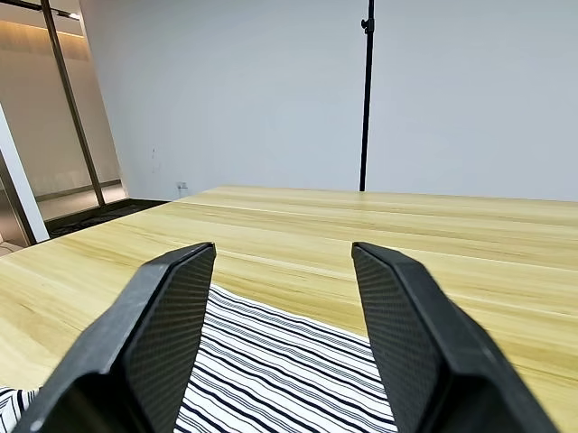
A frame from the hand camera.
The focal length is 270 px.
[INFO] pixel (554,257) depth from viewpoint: 40.5 cm.
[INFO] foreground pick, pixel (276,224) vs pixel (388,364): Pixel (388,364).
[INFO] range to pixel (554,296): 32.4 cm.
